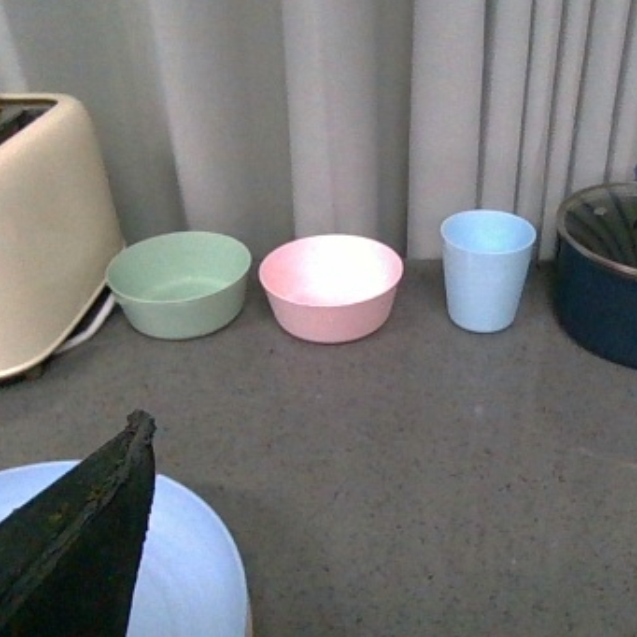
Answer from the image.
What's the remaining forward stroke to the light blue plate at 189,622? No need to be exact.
15 centimetres
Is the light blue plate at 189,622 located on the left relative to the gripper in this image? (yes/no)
yes
